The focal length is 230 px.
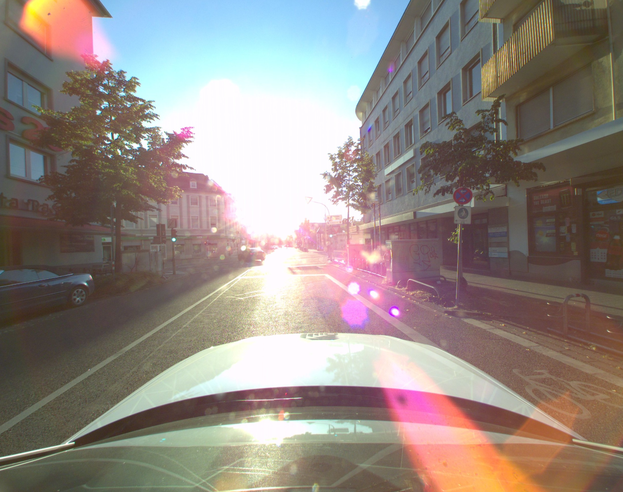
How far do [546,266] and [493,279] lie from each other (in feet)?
5.39

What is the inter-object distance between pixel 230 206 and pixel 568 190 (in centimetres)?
4701

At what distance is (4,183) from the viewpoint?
918cm

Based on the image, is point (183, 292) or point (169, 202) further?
point (169, 202)

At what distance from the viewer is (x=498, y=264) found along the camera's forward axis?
32.3ft

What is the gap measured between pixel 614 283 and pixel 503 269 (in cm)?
326

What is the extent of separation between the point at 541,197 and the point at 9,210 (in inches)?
795

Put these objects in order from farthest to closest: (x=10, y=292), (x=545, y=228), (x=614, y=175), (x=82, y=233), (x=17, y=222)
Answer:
(x=82, y=233) > (x=17, y=222) > (x=545, y=228) > (x=614, y=175) > (x=10, y=292)

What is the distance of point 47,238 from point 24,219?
1434 millimetres

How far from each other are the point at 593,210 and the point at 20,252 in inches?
811

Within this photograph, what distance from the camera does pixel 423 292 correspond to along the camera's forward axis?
674 cm

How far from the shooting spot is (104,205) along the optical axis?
10912 mm

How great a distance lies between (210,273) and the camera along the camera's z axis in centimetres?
1469

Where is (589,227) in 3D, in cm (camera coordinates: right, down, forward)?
(816, -49, 694)

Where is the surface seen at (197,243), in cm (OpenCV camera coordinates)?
(-1963, -12, 3855)

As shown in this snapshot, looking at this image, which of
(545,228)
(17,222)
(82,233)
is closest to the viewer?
(545,228)

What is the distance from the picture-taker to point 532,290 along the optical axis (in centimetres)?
663

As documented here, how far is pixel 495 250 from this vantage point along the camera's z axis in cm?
994

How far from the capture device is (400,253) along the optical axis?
889 cm

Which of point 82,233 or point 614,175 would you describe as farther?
point 82,233

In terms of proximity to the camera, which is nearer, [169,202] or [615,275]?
[615,275]

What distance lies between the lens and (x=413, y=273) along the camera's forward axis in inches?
353

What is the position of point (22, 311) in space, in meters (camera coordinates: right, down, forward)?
(-6.92, 1.56, 5.50)
